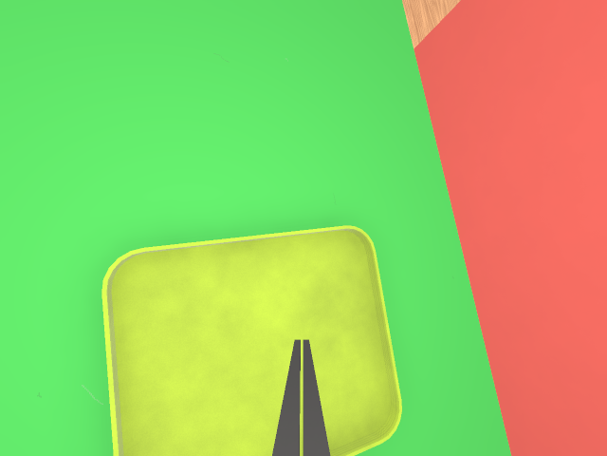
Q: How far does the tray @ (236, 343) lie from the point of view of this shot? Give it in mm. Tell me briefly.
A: The tray @ (236, 343) is at a depth of 241 mm.
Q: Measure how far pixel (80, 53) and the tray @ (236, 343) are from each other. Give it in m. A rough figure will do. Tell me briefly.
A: distance from pixel (80, 53) to the tray @ (236, 343) is roughly 0.27 m
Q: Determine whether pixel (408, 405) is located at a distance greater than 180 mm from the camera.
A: Yes
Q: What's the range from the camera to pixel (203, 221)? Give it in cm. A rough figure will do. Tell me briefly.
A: Pixel (203, 221) lies at roughly 25 cm from the camera.
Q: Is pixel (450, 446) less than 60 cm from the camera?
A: Yes
